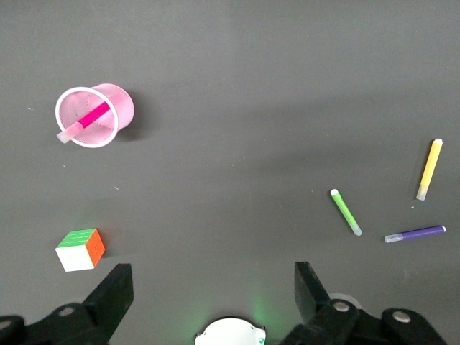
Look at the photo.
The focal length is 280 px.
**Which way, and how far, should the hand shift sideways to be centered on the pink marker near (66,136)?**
Left: 23 centimetres.

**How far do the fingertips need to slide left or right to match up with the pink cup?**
Left: 24 centimetres.

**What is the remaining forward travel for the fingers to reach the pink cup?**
29 centimetres.

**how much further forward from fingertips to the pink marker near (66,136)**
25 centimetres.

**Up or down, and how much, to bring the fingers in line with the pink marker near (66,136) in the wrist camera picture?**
Up: 10 centimetres.

